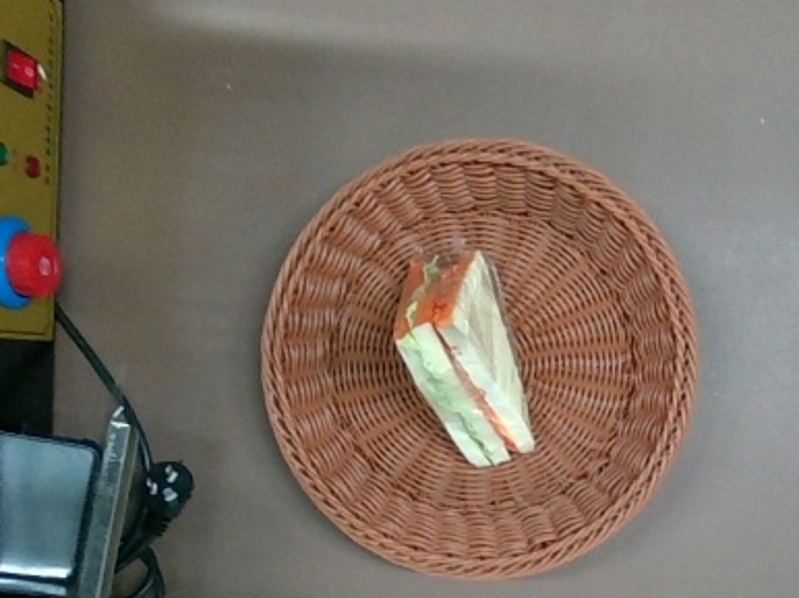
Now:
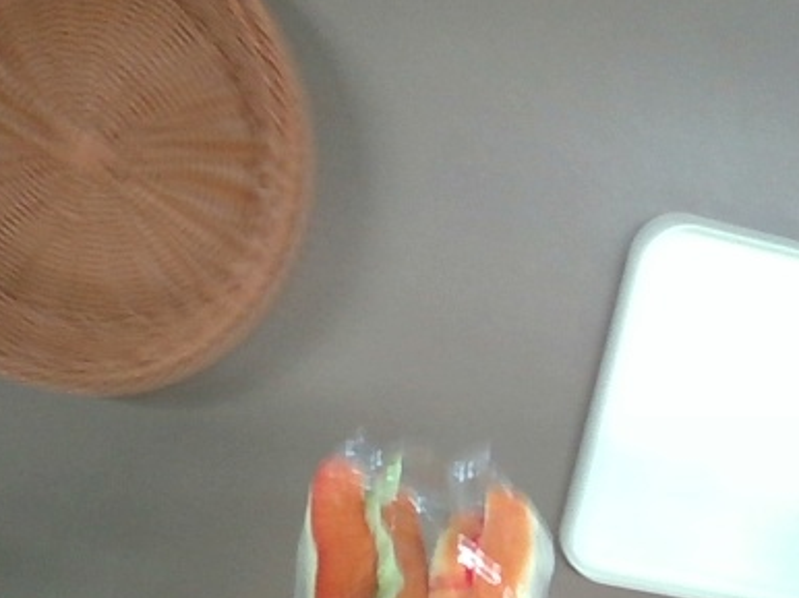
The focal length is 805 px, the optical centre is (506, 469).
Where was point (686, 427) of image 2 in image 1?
out of view
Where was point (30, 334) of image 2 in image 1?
[442, 527]
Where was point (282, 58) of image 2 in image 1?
[678, 271]
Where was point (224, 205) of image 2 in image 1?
[605, 396]
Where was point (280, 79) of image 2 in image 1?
[675, 288]
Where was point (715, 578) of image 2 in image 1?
out of view
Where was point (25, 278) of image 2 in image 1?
[429, 476]
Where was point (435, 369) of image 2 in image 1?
[791, 521]
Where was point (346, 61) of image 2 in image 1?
[702, 259]
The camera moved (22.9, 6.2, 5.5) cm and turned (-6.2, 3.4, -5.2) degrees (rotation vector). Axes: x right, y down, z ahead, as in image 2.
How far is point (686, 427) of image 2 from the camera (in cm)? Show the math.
In image 1: out of view, so can't triangulate
Depth ≈ 58.2 cm
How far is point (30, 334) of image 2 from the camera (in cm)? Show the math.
In image 1: (442, 527)
Lens distortion: small
Corrected for the turn = (442, 527) rotated by (6.2, -3.4, 5.2) degrees = (393, 432)
Shift in x = 393 - 30 = 363 px
Pixels from centre = 393 - 506 = -113 px
Depth = (focal length · move right - pixels from centre · move ahead) / shift = (805 · 22.9 - (-113) · 5.5) / 363 = (18434.5 - (-621.5)) / 363 = 19056 / 363 = 52.5 cm
